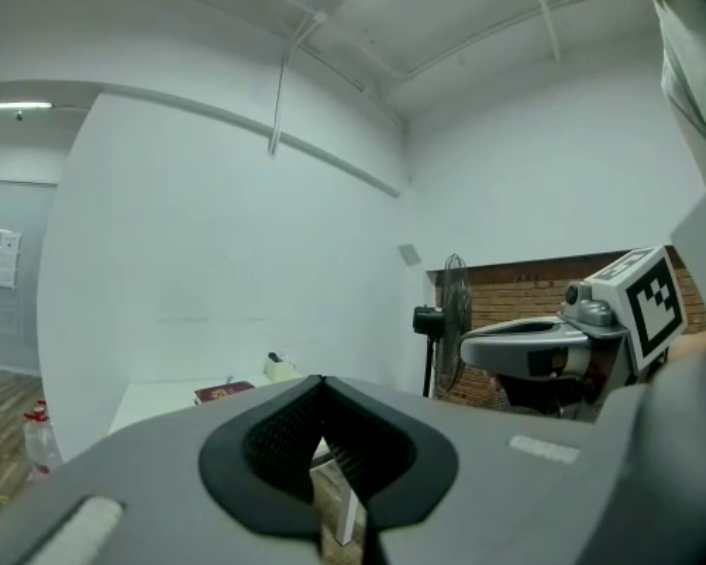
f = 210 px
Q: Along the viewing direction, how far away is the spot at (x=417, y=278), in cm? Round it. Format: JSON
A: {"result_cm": 187}
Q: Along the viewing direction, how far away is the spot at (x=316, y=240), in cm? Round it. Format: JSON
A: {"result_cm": 122}
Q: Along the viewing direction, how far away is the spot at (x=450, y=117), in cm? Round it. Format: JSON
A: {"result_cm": 168}
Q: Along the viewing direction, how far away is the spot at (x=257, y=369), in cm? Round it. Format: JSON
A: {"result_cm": 93}
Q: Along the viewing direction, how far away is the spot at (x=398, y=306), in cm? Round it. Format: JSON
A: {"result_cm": 179}
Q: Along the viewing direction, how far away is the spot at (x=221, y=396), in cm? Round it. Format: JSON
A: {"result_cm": 59}
